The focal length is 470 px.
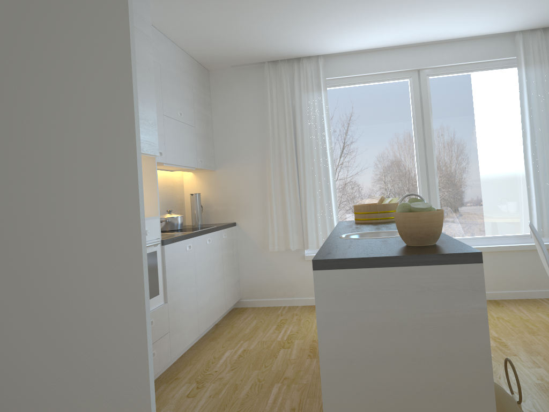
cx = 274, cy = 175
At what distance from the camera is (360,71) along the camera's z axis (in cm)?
516

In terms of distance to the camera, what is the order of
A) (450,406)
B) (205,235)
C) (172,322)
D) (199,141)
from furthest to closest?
(199,141) → (205,235) → (172,322) → (450,406)

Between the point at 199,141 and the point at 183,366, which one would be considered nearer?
the point at 183,366

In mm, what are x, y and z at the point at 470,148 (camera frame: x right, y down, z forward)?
(2080, -288, 5024)

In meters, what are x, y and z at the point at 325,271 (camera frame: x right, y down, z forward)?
(0.19, 0.35, 1.76)

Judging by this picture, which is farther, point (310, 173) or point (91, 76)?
point (310, 173)

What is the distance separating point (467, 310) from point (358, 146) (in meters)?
3.66

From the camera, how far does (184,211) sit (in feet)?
17.8

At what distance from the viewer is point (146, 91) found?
3.28 meters

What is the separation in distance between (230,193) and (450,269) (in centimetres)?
386

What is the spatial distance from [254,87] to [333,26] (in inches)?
53.2

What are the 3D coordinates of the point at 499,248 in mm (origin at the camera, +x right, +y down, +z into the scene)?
(2279, 730, 4808)

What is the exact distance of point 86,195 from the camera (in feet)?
3.16

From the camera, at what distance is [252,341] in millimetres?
3998

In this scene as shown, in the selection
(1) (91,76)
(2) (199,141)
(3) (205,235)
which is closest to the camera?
(1) (91,76)

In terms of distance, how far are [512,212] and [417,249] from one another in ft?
11.9

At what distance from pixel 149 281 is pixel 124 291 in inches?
91.3

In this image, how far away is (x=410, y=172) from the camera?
5.12m

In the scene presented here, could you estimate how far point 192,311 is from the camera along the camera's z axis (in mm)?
3823

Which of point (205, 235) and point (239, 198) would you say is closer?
point (205, 235)

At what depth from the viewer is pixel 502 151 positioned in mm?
4966

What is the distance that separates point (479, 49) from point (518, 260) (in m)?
2.21

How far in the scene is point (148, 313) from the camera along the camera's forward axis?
37.2 inches
